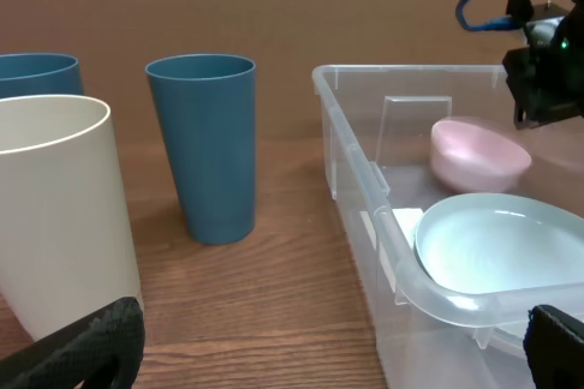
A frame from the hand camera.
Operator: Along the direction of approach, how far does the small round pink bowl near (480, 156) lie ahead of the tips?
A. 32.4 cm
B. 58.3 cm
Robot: A
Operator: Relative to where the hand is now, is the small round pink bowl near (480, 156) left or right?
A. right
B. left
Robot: A
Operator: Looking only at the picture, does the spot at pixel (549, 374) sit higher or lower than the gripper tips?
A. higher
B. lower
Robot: B
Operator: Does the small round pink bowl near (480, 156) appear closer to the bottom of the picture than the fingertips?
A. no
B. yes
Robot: A
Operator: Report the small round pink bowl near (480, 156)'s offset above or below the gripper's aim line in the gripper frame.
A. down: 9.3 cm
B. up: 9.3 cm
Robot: A
